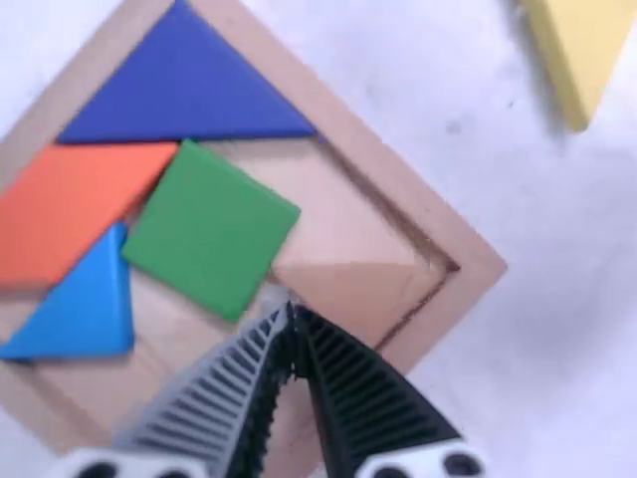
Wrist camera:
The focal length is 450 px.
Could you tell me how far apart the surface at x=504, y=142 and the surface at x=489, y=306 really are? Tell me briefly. Around 46 mm.
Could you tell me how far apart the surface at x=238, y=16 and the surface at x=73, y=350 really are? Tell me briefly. Around 98 mm.
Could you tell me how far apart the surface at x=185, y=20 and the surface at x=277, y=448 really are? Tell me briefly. Around 118 mm.
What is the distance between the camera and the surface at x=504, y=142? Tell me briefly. It's 126 mm away.
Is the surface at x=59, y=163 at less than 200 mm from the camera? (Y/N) Y
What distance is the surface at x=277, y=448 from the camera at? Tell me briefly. I'd say 128 mm.
